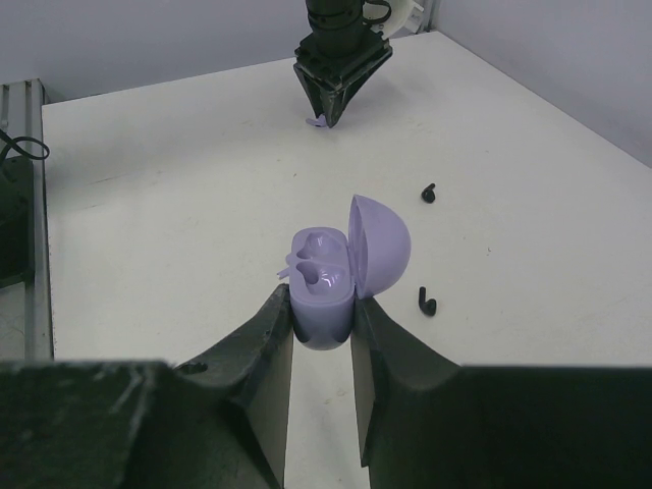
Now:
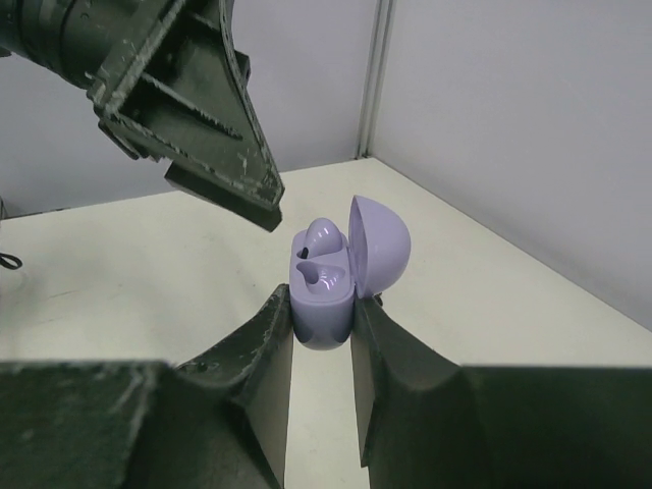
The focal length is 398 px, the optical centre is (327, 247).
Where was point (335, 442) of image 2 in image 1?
hidden
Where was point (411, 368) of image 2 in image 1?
on the gripper
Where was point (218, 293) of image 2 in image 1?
[258, 184]
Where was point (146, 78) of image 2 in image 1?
out of view
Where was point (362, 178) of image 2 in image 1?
[422, 57]
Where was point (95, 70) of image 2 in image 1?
moved
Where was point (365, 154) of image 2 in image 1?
[427, 27]
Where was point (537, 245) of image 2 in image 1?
[630, 137]
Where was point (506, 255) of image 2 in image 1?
[588, 149]
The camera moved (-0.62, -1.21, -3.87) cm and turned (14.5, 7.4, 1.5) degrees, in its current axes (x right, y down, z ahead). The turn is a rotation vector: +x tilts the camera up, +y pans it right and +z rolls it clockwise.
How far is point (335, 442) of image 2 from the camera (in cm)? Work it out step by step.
In image 1: hidden, so can't triangulate
Depth by eye ≈ 35.4 cm
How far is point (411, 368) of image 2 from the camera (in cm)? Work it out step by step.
In image 1: it moves with the camera, so can't triangulate
Depth by eye ≈ 7.6 cm
